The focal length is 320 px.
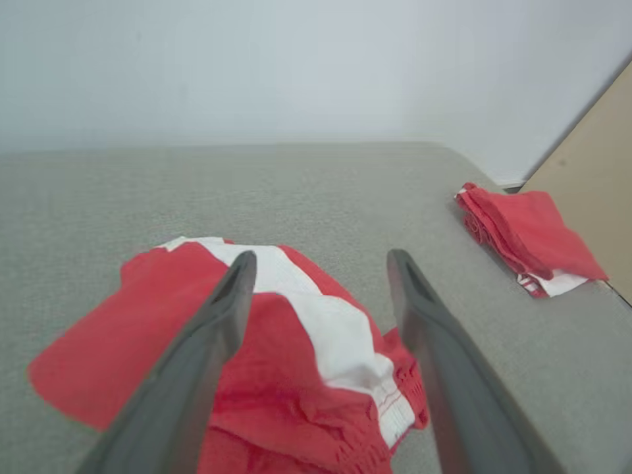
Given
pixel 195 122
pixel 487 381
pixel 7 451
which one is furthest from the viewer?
pixel 195 122

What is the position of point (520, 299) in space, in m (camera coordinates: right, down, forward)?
(0.229, 0.071, 0.352)

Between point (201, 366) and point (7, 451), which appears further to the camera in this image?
point (7, 451)

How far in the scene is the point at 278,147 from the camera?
0.429 m

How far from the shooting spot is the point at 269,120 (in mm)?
578

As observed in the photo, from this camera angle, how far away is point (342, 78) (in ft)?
1.913

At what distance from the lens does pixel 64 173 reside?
11.34 inches

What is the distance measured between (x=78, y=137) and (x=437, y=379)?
0.550 metres

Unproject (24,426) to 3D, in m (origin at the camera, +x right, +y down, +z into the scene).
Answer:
(-0.152, 0.099, 0.154)

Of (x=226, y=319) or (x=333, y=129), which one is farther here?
(x=333, y=129)

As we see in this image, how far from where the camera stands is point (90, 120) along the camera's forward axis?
1.443ft

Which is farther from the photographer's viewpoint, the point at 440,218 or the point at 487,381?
the point at 440,218

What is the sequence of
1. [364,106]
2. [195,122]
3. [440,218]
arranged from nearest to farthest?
1. [440,218]
2. [195,122]
3. [364,106]

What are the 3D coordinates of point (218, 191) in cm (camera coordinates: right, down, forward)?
(-9.8, -4.5, 32.6)

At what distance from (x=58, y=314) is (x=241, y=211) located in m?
0.164

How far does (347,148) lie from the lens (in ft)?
1.583

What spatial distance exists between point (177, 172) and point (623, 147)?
3.786 feet

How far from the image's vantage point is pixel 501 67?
0.726m

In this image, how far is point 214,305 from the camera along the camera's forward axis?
82 mm

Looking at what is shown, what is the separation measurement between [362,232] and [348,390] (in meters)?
0.213

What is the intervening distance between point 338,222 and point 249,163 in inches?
5.11

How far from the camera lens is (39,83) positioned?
383 mm

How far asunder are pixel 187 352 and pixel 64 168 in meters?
0.317
